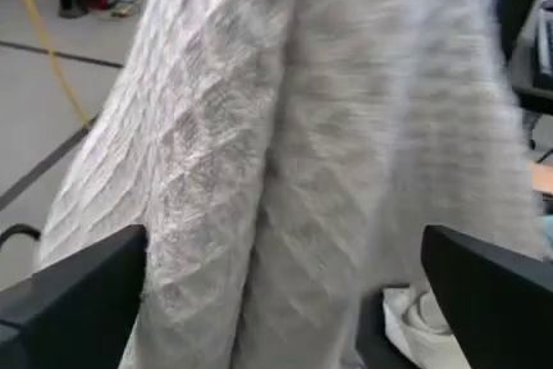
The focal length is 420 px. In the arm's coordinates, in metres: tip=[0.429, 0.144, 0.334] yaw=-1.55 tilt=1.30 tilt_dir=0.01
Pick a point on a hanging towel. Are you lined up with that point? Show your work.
Hanging towel: at (297, 137)
Going straight down, the gripper lands at: (287, 252)
Error right in the image ~ 0.000 m
Error up in the image ~ 0.002 m
Image right, in the arm's axes = (cos(yaw), sin(yaw)) = (cos(-1.55), sin(-1.55)) = (0.021, -1.000)
Image up, in the arm's axes = (-sin(yaw), cos(yaw)) = (1.000, 0.021)
Move = error right * image right + error up * image up = 0.000 * (0.021, -1.000) + 0.002 * (1.000, 0.021) = (0.002, 0.000) m
Goal = tip + move = (0.429, 0.144) + (0.002, 0.000) = (0.431, 0.144) m
Distance to move = sqrt(0.002**2 + 0.000**2) = 0.002 m
Lined up (within 0.02 m)? 0.002 < 0.02, so yes
